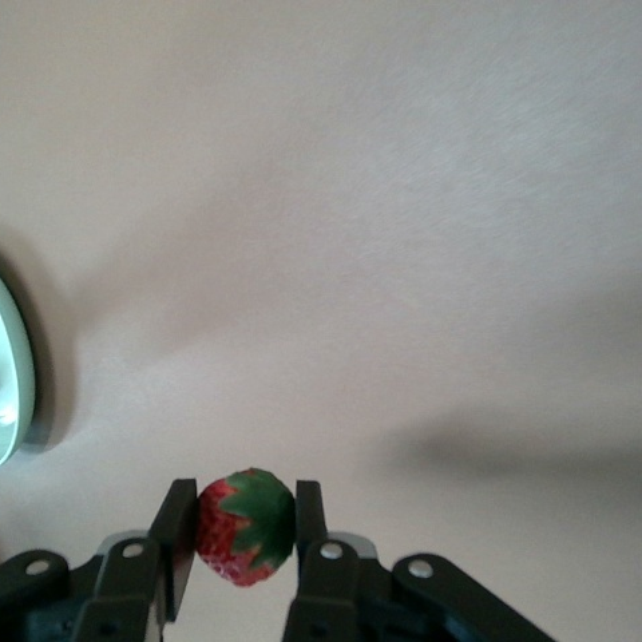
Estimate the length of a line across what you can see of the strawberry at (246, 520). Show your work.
True size ≈ 3.1 cm
Opposite edges: (246, 470), (246, 586)
Size in pixels = 586 - 470 = 116 px
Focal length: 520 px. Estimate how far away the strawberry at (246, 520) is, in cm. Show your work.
Depth = focal length × true size / size in pixels = 520 × 3.1 / 116 = 13.9 cm
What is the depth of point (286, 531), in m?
0.143
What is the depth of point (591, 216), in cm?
17.9
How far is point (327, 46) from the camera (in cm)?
22.2
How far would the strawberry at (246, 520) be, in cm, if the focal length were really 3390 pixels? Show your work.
Depth = focal length × true size / size in pixels = 3390 × 3.1 / 116 = 90.6 cm
